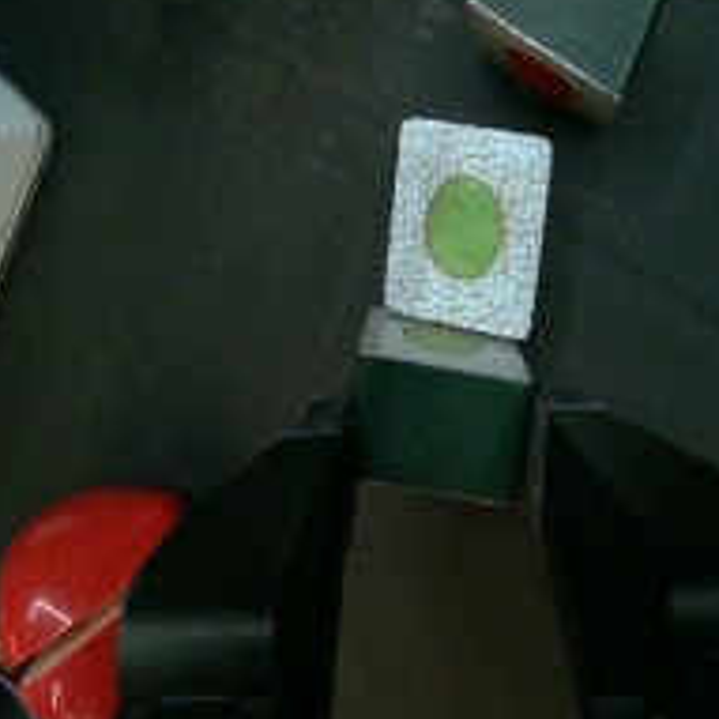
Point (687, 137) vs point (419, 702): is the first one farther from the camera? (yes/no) no
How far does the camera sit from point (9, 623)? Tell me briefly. The z-distance from the camera to point (9, 623) is 17.0 centimetres.
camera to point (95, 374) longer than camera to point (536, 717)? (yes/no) yes
